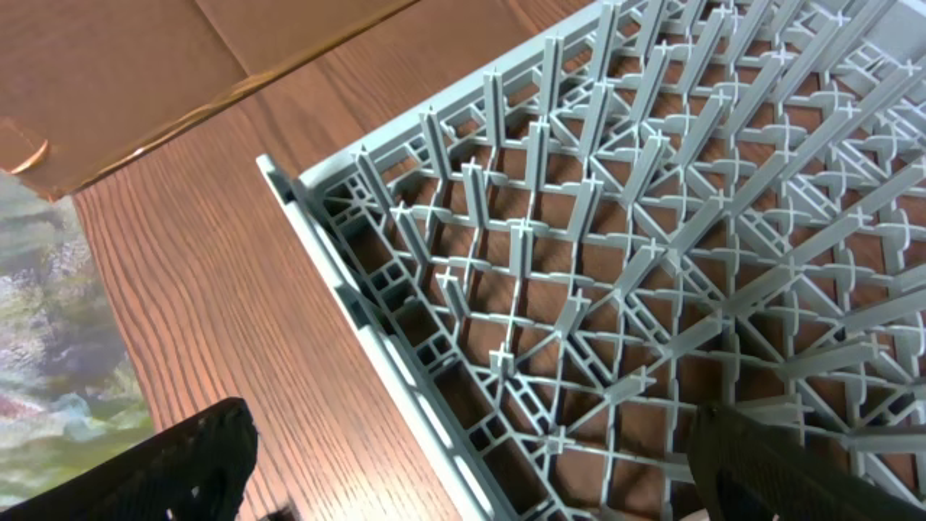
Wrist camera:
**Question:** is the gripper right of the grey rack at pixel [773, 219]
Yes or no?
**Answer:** no

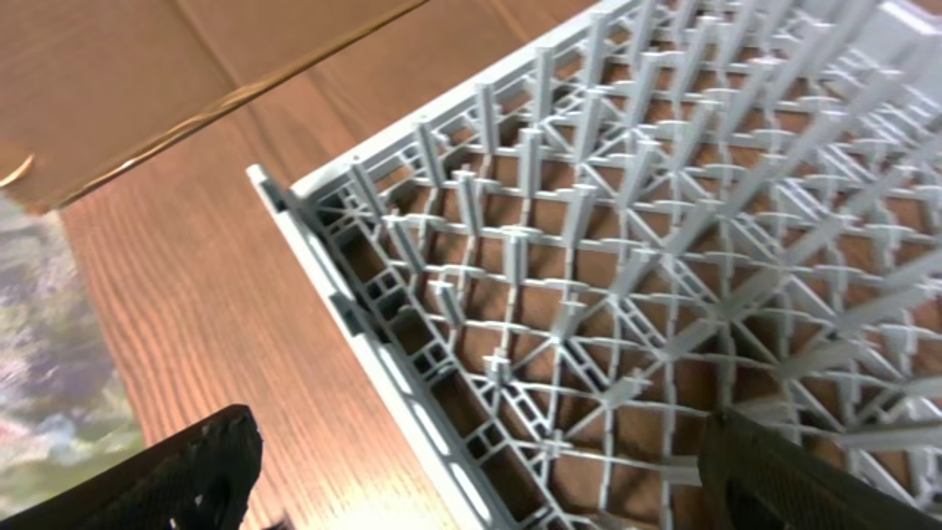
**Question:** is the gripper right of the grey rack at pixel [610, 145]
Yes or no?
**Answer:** no

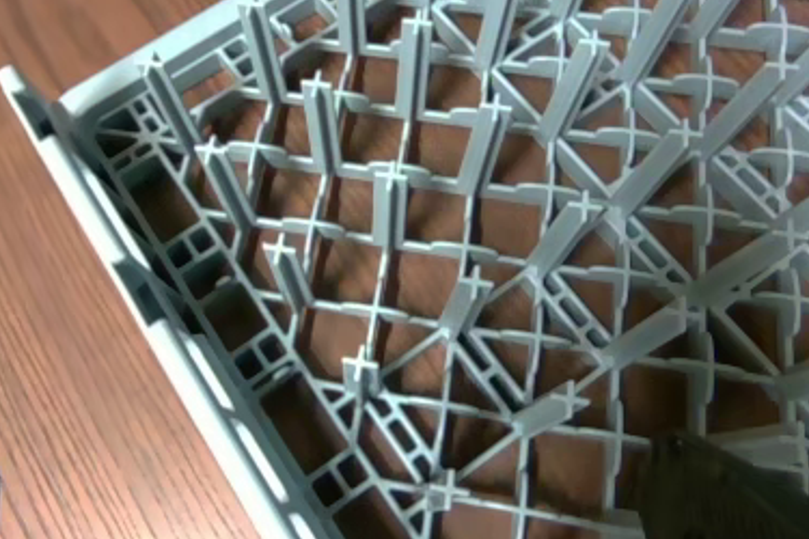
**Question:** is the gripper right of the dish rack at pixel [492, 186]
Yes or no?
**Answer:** no

